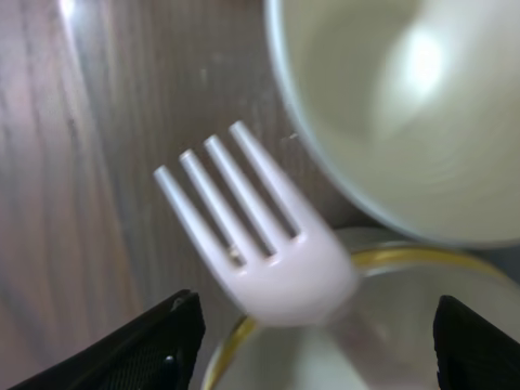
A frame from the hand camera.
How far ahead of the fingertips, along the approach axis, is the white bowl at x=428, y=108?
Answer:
0.072 metres.
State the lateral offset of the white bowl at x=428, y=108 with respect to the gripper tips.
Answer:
0.046 metres to the right.
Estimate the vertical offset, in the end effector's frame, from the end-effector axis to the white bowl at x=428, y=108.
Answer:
0.043 metres up.
